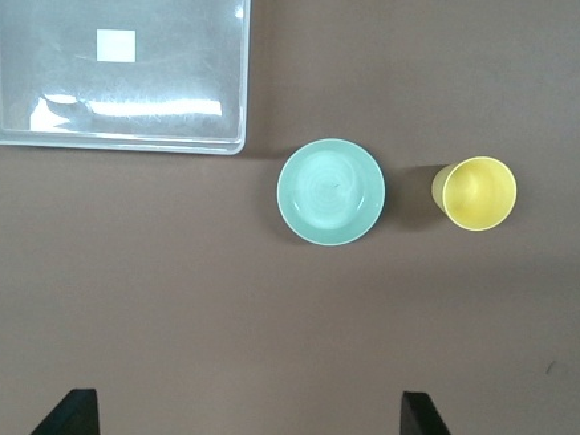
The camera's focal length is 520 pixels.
Estimate how far from the lens the surface at (551, 24) is. Tell me briefly. Estimated at 59.2 centimetres.
How far off is the surface at (267, 133) from whoever took this picture? Answer in a sentence. The surface at (267, 133) sits about 61.2 centimetres away.
Estimate how far from the lens the surface at (202, 272) is. Tell me briefly. About 63.5 centimetres from the camera.
The surface at (471, 200) is how far from the camera? Tell me briefly. About 61.4 centimetres from the camera.
What depth would a depth sensor at the camera report for the surface at (197, 431)? Answer in a sentence. It's roughly 66.4 centimetres from the lens.
